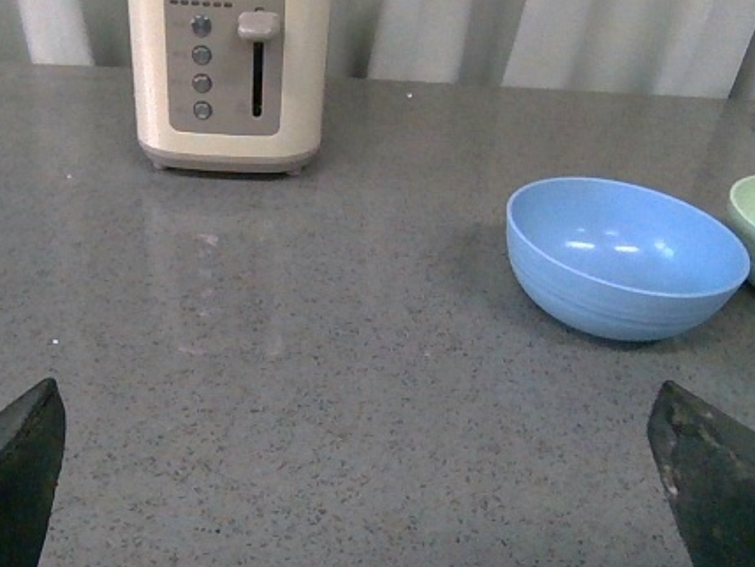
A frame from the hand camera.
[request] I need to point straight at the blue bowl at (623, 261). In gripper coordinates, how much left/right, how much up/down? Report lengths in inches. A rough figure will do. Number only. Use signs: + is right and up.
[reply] (8, -6)
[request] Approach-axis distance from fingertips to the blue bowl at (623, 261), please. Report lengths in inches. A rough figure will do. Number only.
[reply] 12
